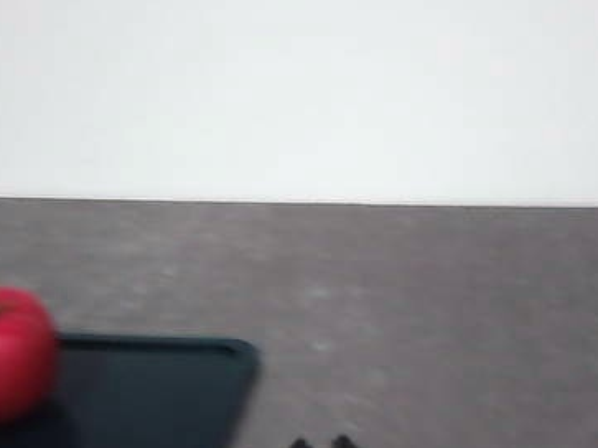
Which is the far one, the point at (242, 422) or the point at (448, 121)? -> The point at (448, 121).
Range to the point at (445, 294)? -> 55.6 cm.
At what distance from the camera does the point at (356, 259) appear? -> 62.0 cm.
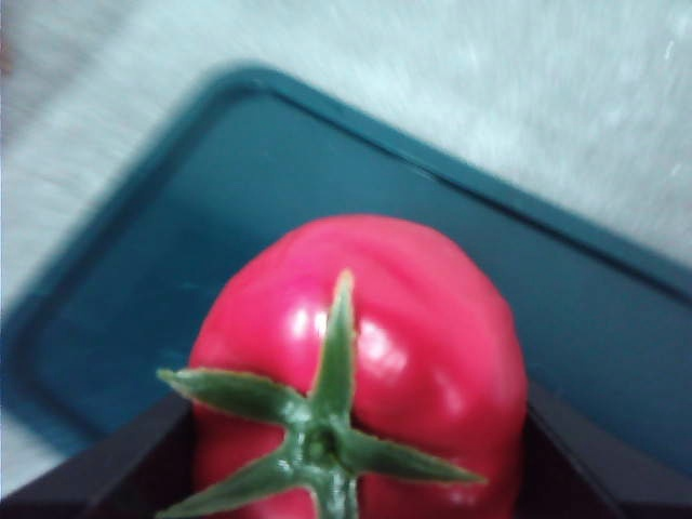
Which is the far one, the point at (329, 489) or the point at (564, 366)? -> The point at (564, 366).
Range to the point at (258, 70)? -> 20.9 cm.
At what distance from the camera does the point at (227, 79) appear? -> 20.7 cm.
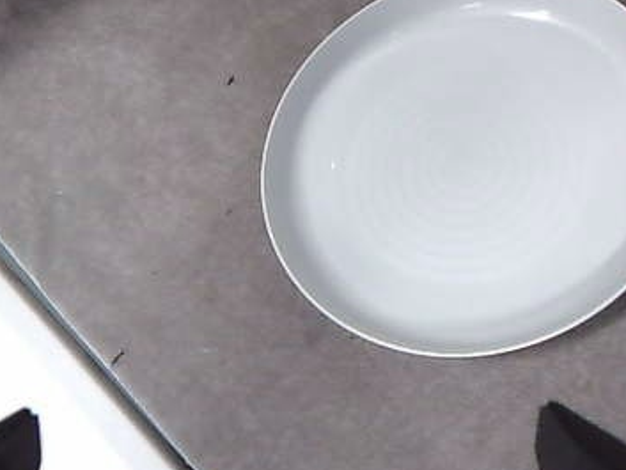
Which is the far one, the point at (461, 350) or the point at (142, 59)? -> The point at (142, 59).
Range to the point at (295, 309)? -> 37.4 cm.
At what distance from the camera does the point at (543, 71) appear? -> 36.7 cm.
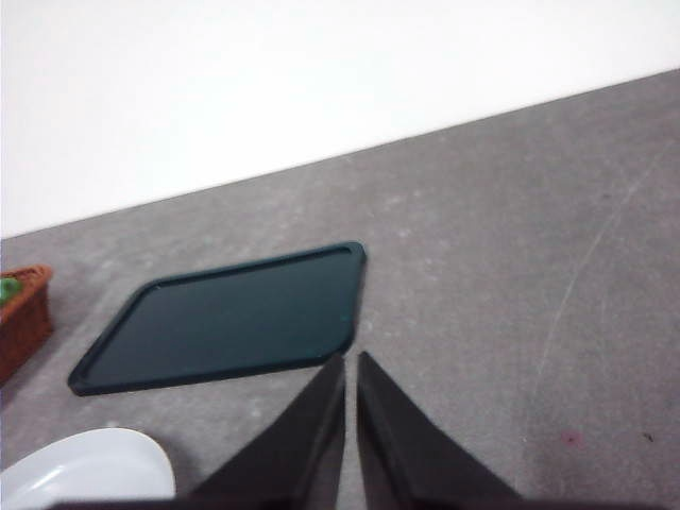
Which is the far one, the point at (189, 227) or the point at (319, 270)? -> The point at (189, 227).
Range to the point at (541, 137)? -> 58.1 cm.
At what distance from the camera does the point at (384, 289) appear? -> 41.7 cm.
